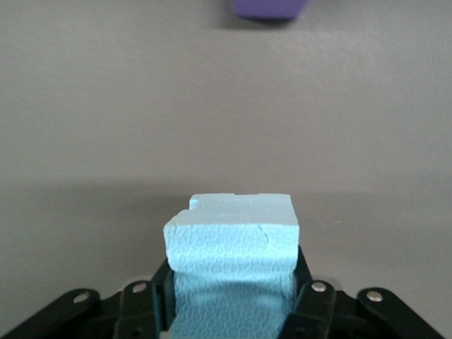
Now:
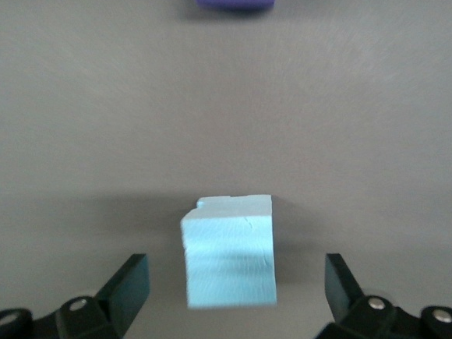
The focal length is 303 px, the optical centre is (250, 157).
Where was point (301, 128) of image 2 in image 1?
[316, 120]
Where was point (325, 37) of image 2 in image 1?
[338, 44]
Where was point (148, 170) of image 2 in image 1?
[188, 154]
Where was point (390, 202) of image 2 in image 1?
[385, 181]
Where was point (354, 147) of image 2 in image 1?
[358, 136]
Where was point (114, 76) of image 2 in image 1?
[159, 74]
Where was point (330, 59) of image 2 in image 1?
[341, 63]
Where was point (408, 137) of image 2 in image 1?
[401, 128]
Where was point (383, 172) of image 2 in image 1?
[380, 157]
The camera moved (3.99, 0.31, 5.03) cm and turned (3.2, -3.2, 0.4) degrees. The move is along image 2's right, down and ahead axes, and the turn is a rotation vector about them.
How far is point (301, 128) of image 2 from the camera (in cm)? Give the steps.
In image 1: (316, 120)
Lens distortion: small
With the camera's turn undone = (316, 120) rotated by (-3.2, 3.2, -0.4) degrees = (333, 136)
Shift in x = 333 - 301 = 32 px
Pixels from centre = 333 - 250 = 83 px
Depth = (focal length * move right - pixels from centre * move ahead) / shift = (303 * 3.99 - 83 * 5.03) / 32 = (1208.97 - 417.49) / 32 = 791.48 / 32 = 24.7 cm
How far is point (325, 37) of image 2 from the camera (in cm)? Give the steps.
In image 1: (338, 44)
Lens distortion: small
With the camera's turn undone = (338, 44) rotated by (-3.2, 3.2, -0.4) degrees = (354, 60)
Shift in x = 354 - 325 = 29 px
Pixels from centre = 354 - 250 = 104 px
Depth = (focal length * move right - pixels from centre * move ahead) / shift = (303 * 3.99 - 104 * 5.03) / 29 = (1208.97 - 523.12) / 29 = 685.85 / 29 = 23.7 cm
